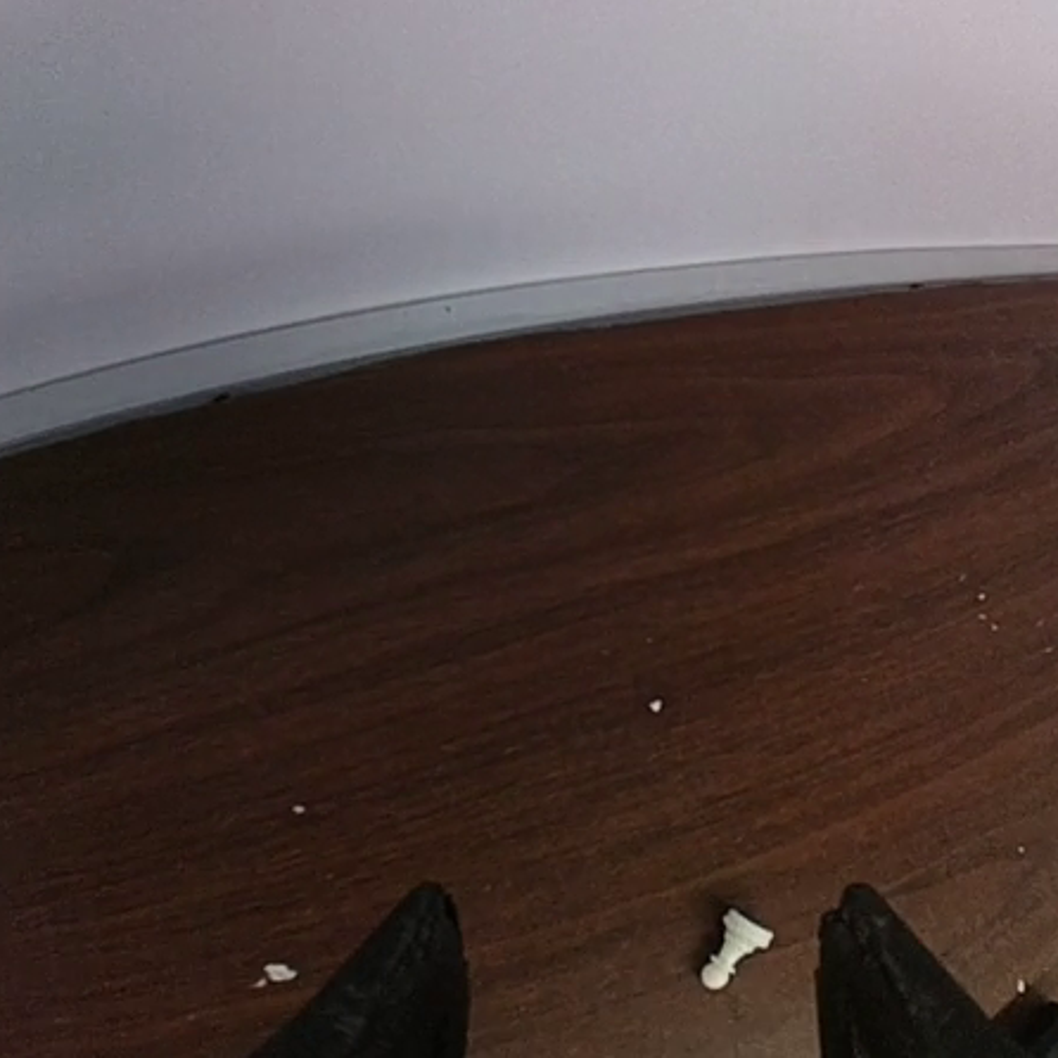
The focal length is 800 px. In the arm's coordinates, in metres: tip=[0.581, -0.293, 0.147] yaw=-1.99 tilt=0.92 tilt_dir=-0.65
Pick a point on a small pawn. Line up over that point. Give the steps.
Small pawn: at (748, 938)
Spot straight below the gripper: (508, 896)
Error right in the picture ≈ 0.073 m
Error up in the picture ≈ -0.014 m
Picture right, in the arm's axes = (cos(yaw), sin(yaw)) = (cos(-1.99), sin(-1.99)) = (-0.407, -0.913)
Picture up, in the arm's axes = (-sin(yaw), cos(yaw)) = (0.913, -0.407)
Move = error right · picture right + error up · picture up = 0.073 · (-0.407, -0.913) + (-0.014) · (0.913, -0.407) = (-0.042, -0.061) m
Goal = tip + move = (0.581, -0.293) + (-0.042, -0.061) = (0.539, -0.354) m
Distance to move = √((-0.042)² + (-0.061)²) = 0.074 m
Lined up before the move (within 0.02 m)? 0.074 ≥ 0.02, so no
